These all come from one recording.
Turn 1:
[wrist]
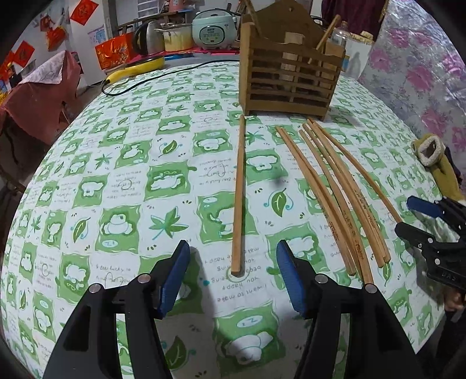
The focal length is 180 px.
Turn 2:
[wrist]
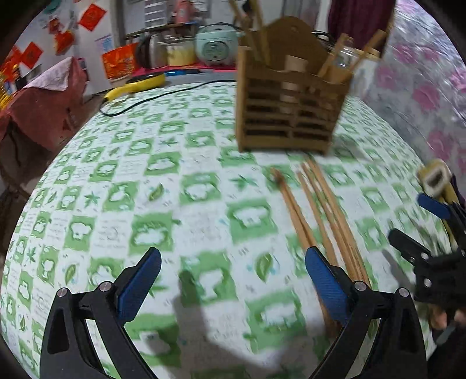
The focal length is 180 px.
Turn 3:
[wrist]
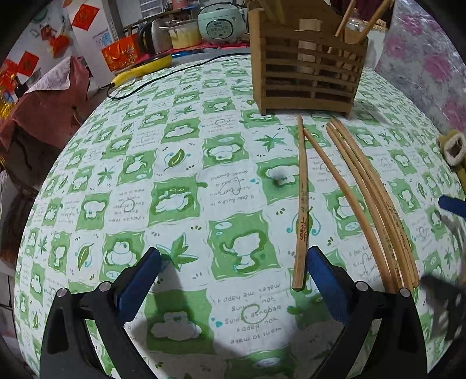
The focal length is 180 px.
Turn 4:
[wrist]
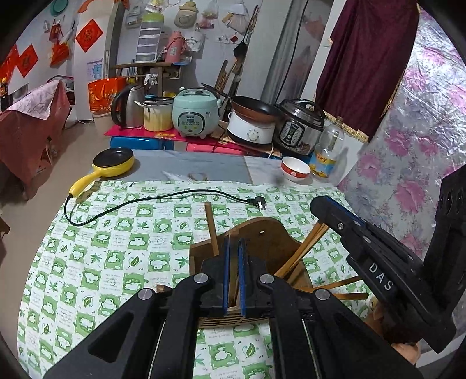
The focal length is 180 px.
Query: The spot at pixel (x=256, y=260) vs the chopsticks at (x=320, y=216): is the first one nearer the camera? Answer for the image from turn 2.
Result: yes
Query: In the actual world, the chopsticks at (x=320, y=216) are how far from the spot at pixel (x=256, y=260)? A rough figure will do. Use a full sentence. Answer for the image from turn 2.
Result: As the crow flies, the chopsticks at (x=320, y=216) to the spot at pixel (x=256, y=260) is 8 centimeters.
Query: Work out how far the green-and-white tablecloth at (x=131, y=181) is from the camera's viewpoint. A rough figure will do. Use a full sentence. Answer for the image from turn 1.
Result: The camera sees the green-and-white tablecloth at (x=131, y=181) at a depth of 15 centimeters.
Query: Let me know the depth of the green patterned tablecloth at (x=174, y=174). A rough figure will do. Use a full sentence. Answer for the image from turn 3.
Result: The image puts the green patterned tablecloth at (x=174, y=174) at a depth of 15 centimeters.
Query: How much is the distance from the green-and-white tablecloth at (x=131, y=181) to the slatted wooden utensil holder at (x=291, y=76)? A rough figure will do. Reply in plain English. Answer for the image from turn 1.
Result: Straight-line distance, the green-and-white tablecloth at (x=131, y=181) to the slatted wooden utensil holder at (x=291, y=76): 24 centimeters.
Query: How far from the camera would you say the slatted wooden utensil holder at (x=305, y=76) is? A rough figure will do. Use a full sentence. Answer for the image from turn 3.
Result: From where the picture was taken, the slatted wooden utensil holder at (x=305, y=76) is about 16 centimeters away.
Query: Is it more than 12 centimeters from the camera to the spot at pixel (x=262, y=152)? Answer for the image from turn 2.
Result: yes
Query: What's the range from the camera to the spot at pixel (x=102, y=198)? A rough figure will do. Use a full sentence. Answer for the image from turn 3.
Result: From where the picture was taken, the spot at pixel (x=102, y=198) is about 14 centimeters away.
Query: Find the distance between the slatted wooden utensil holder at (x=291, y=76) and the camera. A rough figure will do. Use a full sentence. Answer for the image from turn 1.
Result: From the lens, the slatted wooden utensil holder at (x=291, y=76) is about 19 centimeters away.
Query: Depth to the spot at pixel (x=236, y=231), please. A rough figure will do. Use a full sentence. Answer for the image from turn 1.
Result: Measured from the camera, the spot at pixel (x=236, y=231) is 13 centimeters away.
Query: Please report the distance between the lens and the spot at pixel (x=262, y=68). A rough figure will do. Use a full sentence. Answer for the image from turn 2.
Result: The spot at pixel (x=262, y=68) is at a depth of 15 centimeters.
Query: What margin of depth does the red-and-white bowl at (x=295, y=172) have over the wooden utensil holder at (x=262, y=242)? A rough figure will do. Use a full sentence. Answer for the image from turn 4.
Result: The red-and-white bowl at (x=295, y=172) is farther from the camera than the wooden utensil holder at (x=262, y=242) by 43 centimeters.
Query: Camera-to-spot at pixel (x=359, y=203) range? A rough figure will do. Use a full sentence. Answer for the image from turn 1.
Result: The depth at the spot at pixel (x=359, y=203) is 15 centimeters.
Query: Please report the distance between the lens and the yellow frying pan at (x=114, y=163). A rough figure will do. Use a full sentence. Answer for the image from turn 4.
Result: The range from the camera to the yellow frying pan at (x=114, y=163) is 47 centimeters.
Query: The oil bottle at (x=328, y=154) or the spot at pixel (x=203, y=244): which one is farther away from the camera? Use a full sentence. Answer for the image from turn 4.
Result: For the oil bottle at (x=328, y=154) versus the spot at pixel (x=203, y=244), the deeper object is the oil bottle at (x=328, y=154).
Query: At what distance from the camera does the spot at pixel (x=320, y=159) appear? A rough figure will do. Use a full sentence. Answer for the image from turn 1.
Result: The estimated depth of the spot at pixel (x=320, y=159) from the camera is 19 centimeters.
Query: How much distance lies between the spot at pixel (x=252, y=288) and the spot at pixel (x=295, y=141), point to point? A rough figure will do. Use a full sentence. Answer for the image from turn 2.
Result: As the crow flies, the spot at pixel (x=252, y=288) to the spot at pixel (x=295, y=141) is 19 centimeters.
